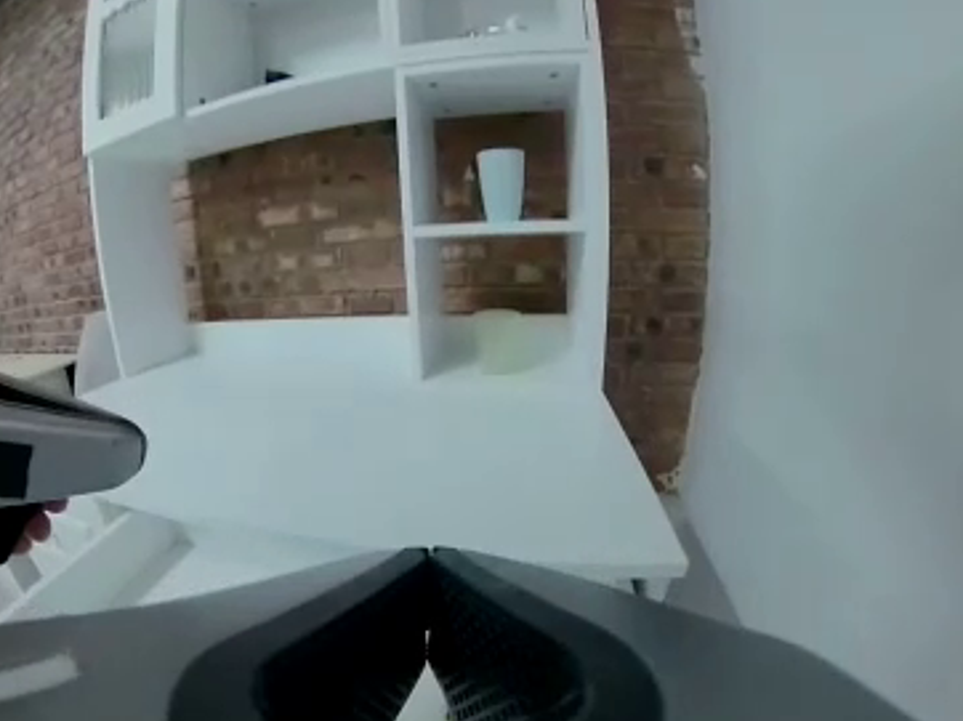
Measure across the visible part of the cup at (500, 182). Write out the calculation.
True size ≈ 11.9 cm
Edges: (500, 150), (500, 222)
Apparent size = 222 − 150 = 72 px
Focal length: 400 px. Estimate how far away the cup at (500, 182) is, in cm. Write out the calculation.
Depth = focal length × true size / apparent size = 400 × 11.9 / 72 = 66.1 cm
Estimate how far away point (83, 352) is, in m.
1.140
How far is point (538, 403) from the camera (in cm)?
58.4
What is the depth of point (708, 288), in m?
0.823
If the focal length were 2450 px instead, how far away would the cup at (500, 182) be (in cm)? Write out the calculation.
Depth = focal length × true size / apparent size = 2450 × 11.9 / 72 = 404.9 cm
